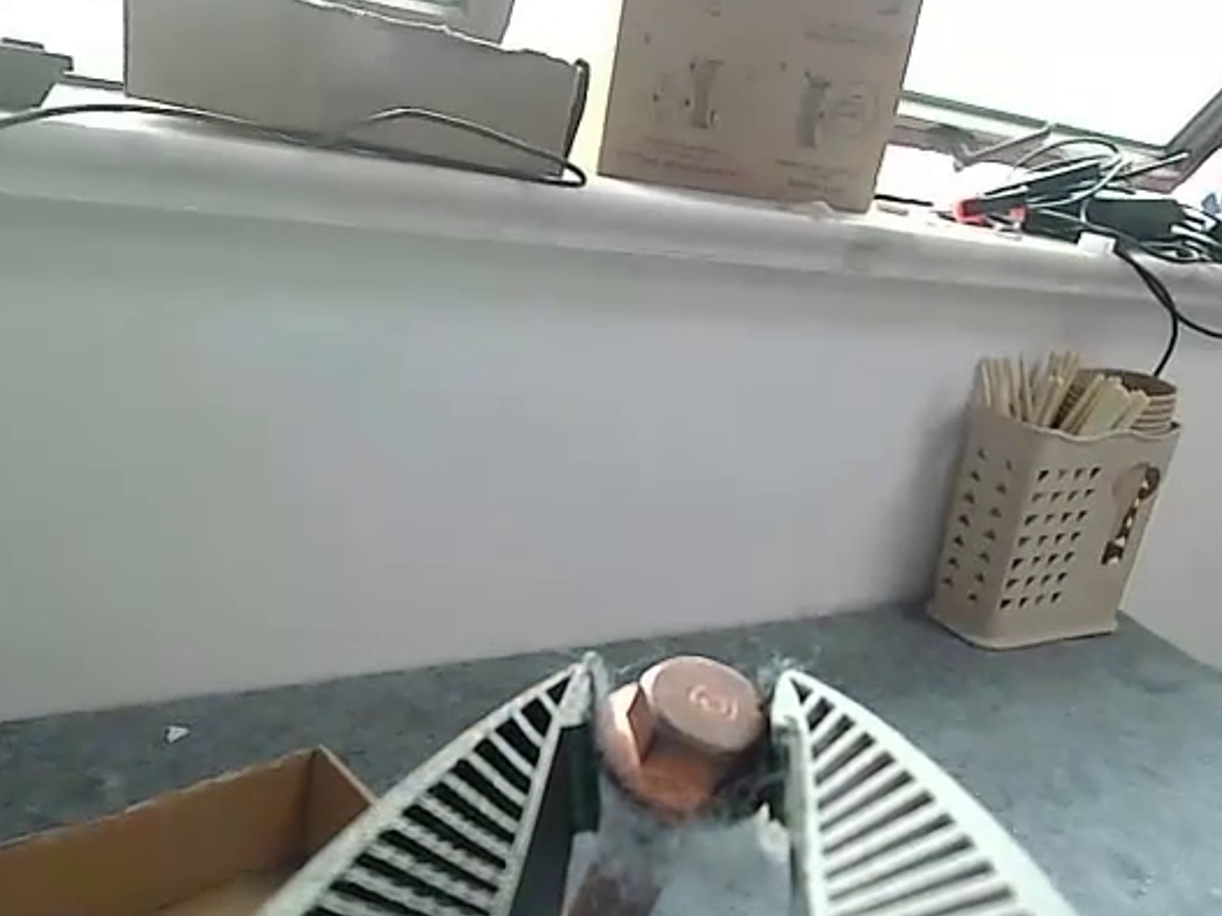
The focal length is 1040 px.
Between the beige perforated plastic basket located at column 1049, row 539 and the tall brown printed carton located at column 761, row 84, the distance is 34.8 cm.
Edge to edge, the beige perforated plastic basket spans 14.4 cm.
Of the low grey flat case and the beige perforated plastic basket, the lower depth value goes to the low grey flat case.
